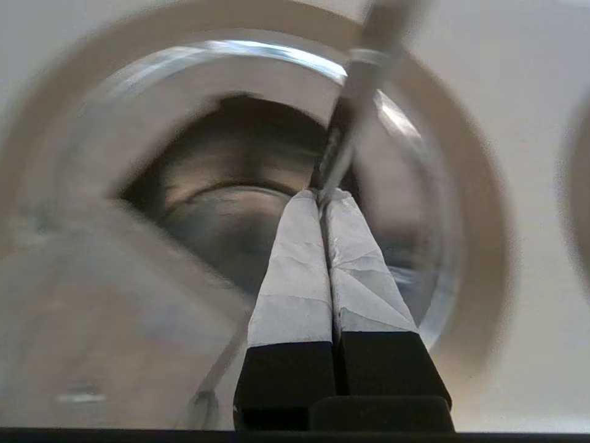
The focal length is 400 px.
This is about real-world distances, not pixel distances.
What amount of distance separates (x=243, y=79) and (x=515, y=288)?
21.7cm

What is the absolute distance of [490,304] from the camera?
9.37 inches

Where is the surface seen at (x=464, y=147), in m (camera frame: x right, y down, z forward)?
(0.115, -0.050, 0.275)

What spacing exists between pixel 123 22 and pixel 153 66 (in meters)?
0.044

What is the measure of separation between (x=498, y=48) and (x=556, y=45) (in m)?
0.049

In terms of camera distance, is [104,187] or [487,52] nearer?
[104,187]

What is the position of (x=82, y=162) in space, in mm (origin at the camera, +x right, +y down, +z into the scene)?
(-123, -34, 227)

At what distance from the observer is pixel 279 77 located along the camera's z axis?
27.0 cm

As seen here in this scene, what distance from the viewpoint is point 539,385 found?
0.750 feet

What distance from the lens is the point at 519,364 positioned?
0.759 ft

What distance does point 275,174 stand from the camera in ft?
0.828

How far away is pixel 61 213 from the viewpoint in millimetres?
216

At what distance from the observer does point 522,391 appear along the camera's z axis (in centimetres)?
22.7

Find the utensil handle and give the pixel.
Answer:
(348, 129)

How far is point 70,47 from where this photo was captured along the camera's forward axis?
0.833 feet
